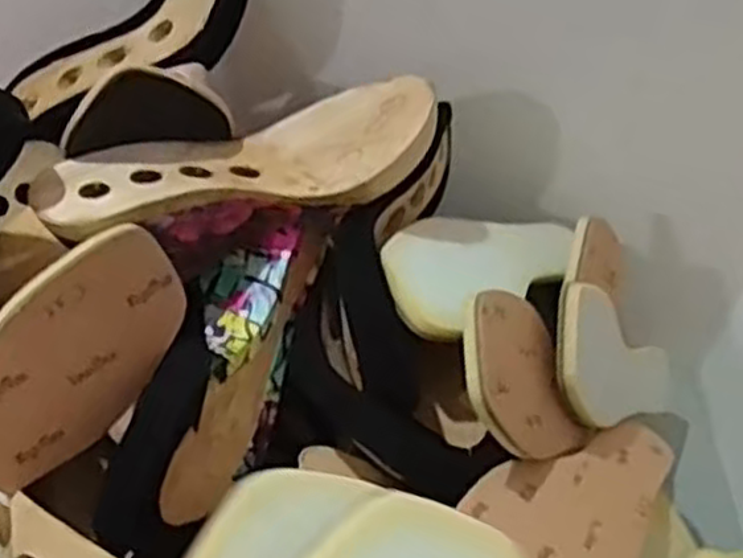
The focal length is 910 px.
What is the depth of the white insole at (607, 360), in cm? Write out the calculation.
Opposite edges: (597, 286), (597, 430)
Actual span: about 9.7 cm
Span in pixels = 430 - 286 = 144 px
Distance = focal length * actual span / span in pixels = 910 * 9.7 / 144 = 61.3 cm
